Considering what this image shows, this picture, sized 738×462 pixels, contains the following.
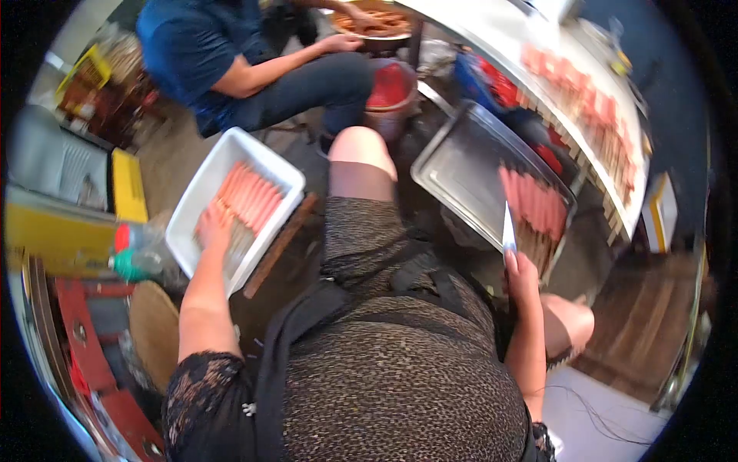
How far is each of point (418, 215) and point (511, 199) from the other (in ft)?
1.12

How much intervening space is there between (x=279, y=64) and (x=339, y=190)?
1.178 ft

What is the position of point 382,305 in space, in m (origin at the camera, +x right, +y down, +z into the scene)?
(0.021, 0.105, 0.292)

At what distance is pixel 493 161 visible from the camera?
1.907 feet

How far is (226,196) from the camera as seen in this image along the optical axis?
557 mm

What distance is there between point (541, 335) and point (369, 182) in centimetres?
43.5

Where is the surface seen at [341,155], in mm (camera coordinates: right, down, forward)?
(-44, -123, 418)

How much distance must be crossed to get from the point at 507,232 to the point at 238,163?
0.67 m

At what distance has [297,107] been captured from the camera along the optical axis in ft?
1.82

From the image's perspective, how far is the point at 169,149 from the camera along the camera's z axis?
4.129ft

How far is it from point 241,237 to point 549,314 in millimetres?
740

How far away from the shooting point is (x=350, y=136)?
0.43 metres

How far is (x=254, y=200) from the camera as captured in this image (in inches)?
21.76

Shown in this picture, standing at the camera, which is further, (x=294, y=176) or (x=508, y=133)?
(x=508, y=133)

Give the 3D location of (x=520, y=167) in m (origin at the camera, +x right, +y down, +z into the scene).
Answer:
(0.448, -0.161, 0.564)

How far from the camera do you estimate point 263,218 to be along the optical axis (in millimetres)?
545

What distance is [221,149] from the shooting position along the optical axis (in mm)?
493

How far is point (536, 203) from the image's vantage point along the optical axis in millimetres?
515

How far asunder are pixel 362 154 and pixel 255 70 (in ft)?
1.10

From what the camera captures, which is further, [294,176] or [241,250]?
[241,250]
